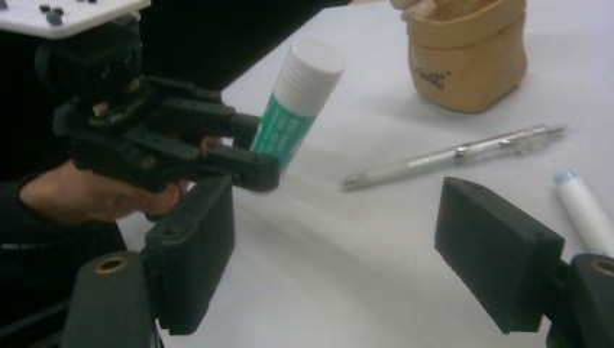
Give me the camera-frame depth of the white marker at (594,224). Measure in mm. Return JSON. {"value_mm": 145}
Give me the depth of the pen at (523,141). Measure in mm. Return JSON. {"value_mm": 201}
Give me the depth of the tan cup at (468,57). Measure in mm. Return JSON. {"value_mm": 213}
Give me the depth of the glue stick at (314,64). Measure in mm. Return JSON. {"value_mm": 130}
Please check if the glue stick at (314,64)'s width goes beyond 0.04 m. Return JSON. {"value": false}
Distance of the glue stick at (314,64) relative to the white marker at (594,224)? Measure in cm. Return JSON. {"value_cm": 14.8}
